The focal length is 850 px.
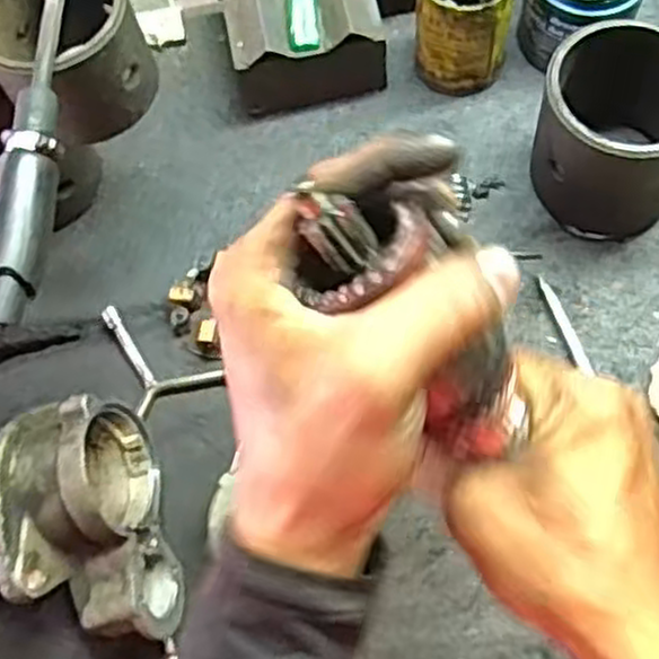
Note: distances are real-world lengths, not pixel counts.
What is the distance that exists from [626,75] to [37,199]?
0.42 m

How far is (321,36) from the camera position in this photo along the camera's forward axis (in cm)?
63.3

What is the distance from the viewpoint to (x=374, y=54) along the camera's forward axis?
2.139ft

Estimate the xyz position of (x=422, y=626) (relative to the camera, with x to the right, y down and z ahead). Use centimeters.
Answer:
(5.9, 17.8, 57.5)

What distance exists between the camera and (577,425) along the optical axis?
318 millimetres

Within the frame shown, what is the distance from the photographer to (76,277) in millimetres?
677

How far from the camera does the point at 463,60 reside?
652 millimetres

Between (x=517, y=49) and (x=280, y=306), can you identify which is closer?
(x=280, y=306)

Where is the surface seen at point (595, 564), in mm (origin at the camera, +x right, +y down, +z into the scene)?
(91, 77, 308)

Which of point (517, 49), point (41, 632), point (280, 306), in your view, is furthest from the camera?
point (517, 49)

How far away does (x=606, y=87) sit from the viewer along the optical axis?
608 mm

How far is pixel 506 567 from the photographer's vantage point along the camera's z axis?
12.51 inches

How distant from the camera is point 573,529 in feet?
1.02

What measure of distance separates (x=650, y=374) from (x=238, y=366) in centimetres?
40.3

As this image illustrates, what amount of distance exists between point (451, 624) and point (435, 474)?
10.35 inches

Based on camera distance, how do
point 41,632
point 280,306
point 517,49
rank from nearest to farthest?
point 280,306 < point 41,632 < point 517,49

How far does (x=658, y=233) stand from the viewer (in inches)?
25.26

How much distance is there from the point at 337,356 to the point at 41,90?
10.73 inches

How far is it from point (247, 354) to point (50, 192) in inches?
7.93

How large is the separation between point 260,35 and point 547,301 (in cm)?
29.5

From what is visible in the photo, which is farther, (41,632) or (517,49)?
(517,49)

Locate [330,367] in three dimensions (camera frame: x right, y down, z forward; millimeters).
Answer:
(1, 10, 263)
